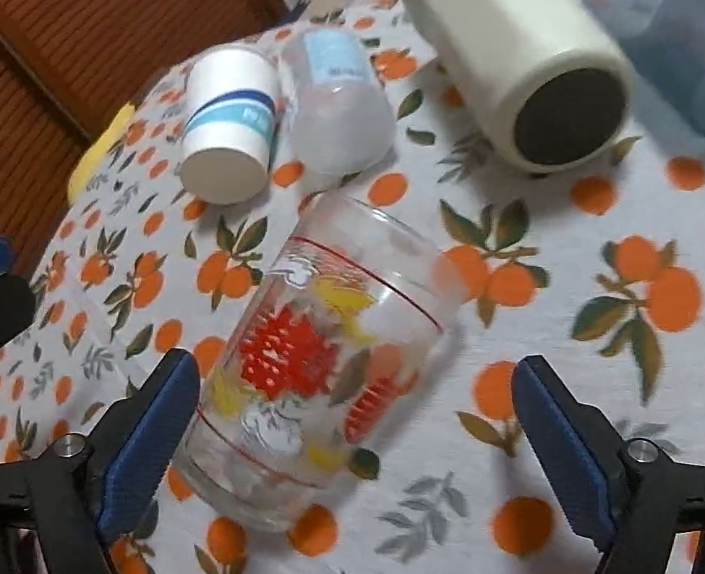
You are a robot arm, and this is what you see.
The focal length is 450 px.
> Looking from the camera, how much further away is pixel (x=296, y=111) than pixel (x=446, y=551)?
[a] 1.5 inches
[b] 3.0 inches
[b] 3.0 inches
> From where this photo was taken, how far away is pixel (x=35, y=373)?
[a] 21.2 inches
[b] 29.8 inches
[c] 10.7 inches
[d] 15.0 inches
[c] 10.7 inches
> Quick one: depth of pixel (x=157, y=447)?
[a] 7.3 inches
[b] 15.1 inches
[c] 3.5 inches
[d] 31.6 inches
[c] 3.5 inches
